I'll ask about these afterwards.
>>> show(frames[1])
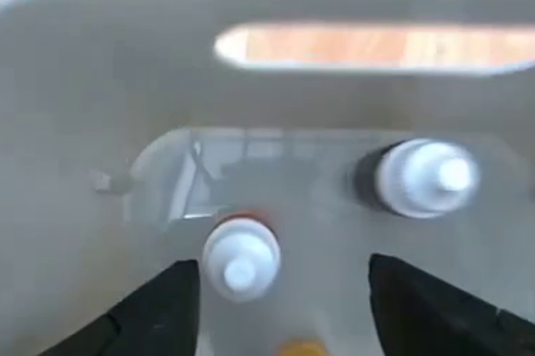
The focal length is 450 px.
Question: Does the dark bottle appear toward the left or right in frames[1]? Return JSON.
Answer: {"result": "right"}

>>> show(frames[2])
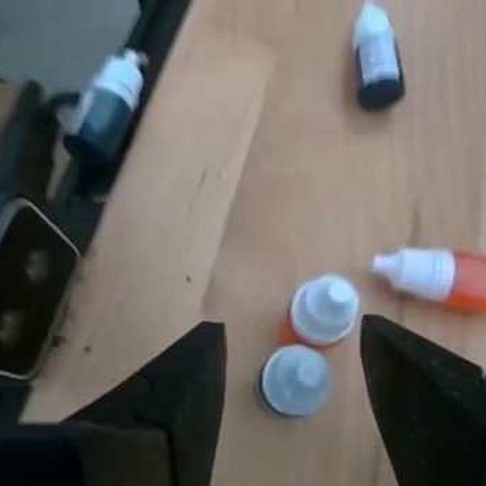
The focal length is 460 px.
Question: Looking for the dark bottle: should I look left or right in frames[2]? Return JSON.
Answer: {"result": "left"}

